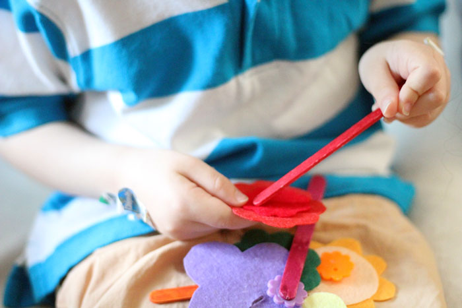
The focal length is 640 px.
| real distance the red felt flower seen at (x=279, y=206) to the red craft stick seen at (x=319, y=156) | 4.7 cm. |
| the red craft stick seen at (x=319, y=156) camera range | 40.2 cm. |
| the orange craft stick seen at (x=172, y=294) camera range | 42.4 cm. |
